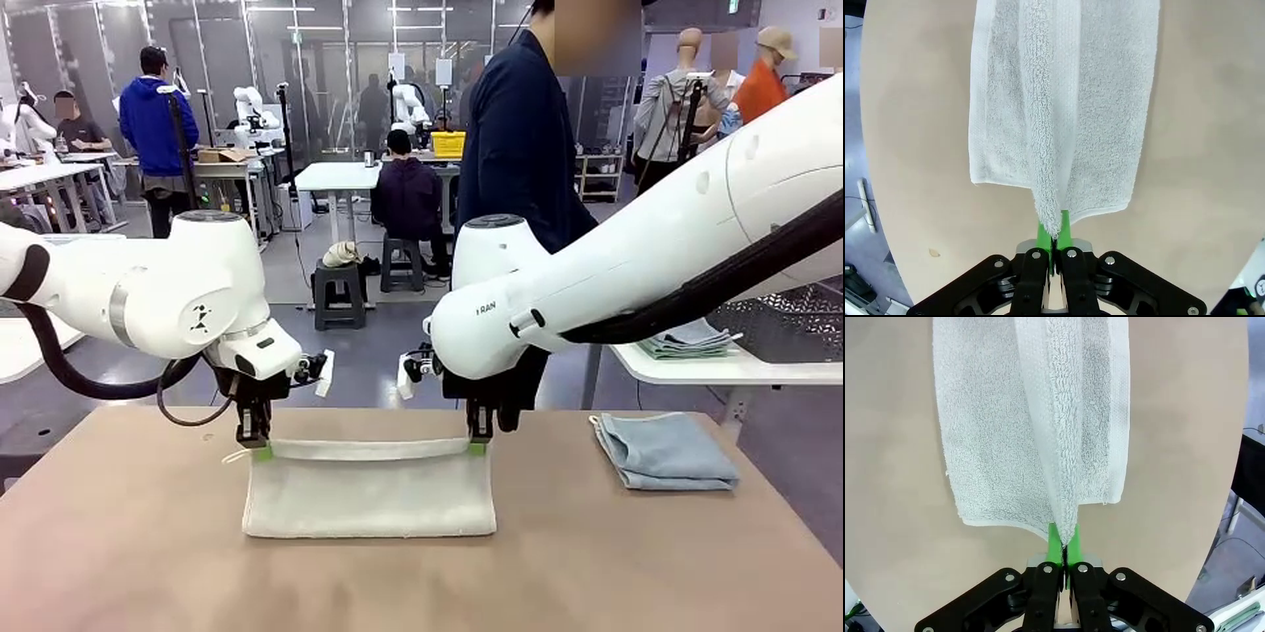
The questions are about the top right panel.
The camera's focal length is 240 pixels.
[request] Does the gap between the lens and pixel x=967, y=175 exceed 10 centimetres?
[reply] Yes.
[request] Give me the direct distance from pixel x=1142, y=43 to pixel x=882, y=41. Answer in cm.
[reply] 28.3
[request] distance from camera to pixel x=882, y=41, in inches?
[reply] 7.9
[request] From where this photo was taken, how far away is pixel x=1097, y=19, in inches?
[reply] 6.8
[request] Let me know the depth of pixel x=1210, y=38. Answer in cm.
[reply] 17.5
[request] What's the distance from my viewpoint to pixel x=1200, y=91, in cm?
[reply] 19.7
